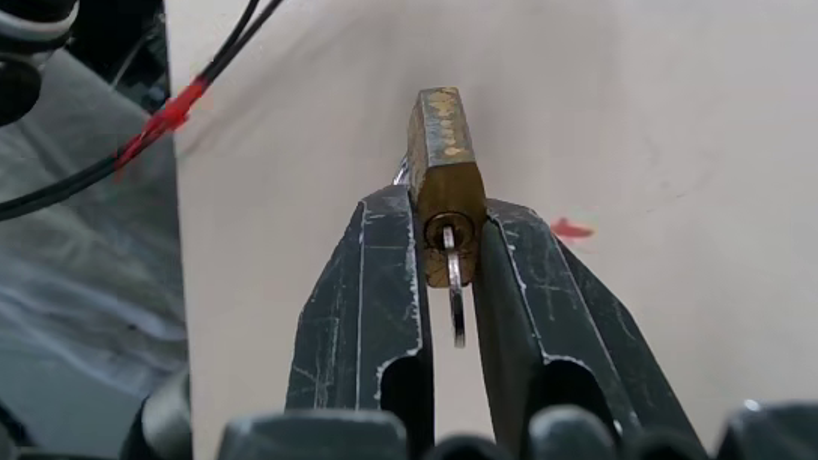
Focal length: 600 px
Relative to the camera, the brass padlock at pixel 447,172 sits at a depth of 3.4 inches.
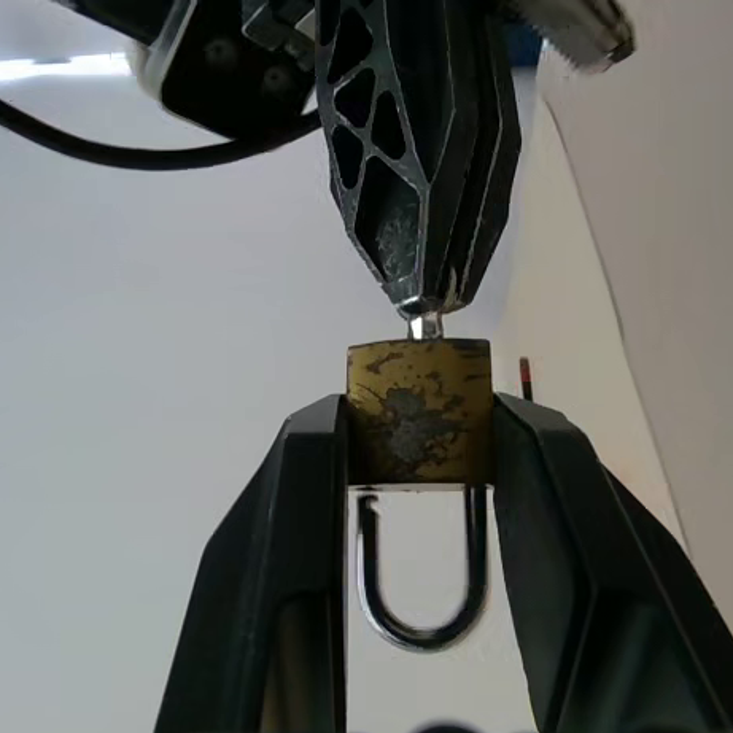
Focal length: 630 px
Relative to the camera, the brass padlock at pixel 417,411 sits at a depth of 3.7 inches.
